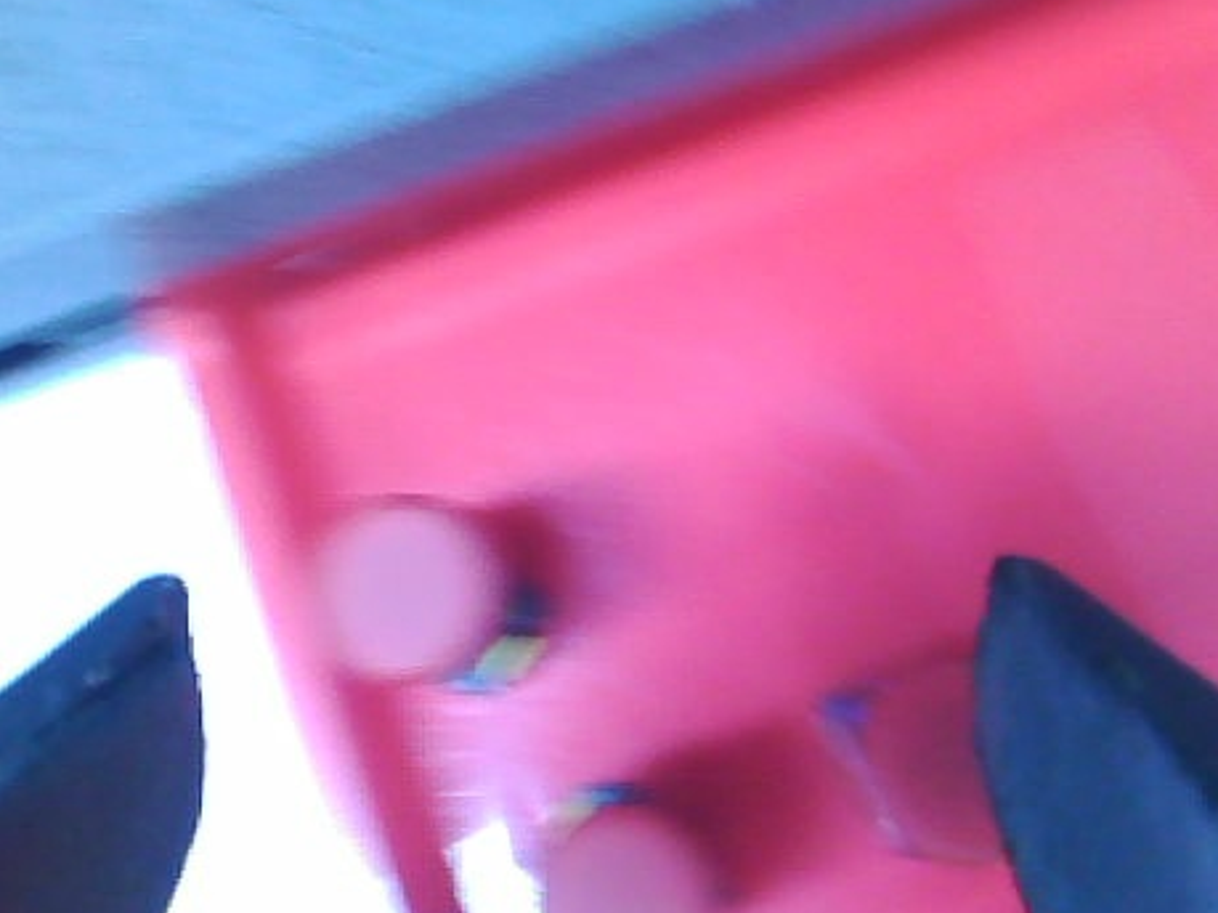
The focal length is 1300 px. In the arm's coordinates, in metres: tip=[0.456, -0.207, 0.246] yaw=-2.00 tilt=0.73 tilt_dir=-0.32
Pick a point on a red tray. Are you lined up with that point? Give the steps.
Red tray: at (1025, 240)
Where the gripper would land, going straight down: (706, 758)
Offset right in the image ≈ 0.090 m
Offset up in the image ≈ 0.127 m
Image right, in the arm's axes = (cos(yaw), sin(yaw)) = (cos(-2.00), sin(-2.00)) = (-0.416, -0.909)
Image up, in the arm's axes = (-sin(yaw), cos(yaw)) = (0.909, -0.416)
Move = offset right × image right + offset up × image up = 0.090 × (-0.416, -0.909) + 0.127 × (0.909, -0.416) = (0.078, -0.135) m
Goal = tip + move = (0.456, -0.207) + (0.078, -0.135) = (0.534, -0.342) m
Distance to move = √(0.078² + (-0.135)²) = 0.156 m
Lined up (within 0.02 m)? 0.156 ≥ 0.02, so no
